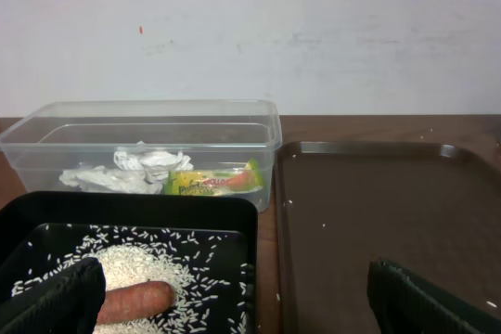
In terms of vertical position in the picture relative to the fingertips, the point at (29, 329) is further down.
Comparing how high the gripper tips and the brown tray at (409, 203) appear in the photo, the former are lower.
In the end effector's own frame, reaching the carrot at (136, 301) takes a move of 7.8 centimetres to the left, 12.9 centimetres down and 9.6 centimetres forward.
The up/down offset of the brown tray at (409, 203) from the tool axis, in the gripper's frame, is 13.2 centimetres down.
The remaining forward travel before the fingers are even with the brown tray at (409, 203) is 24.5 centimetres.
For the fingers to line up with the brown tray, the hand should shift 21.7 centimetres to the right.
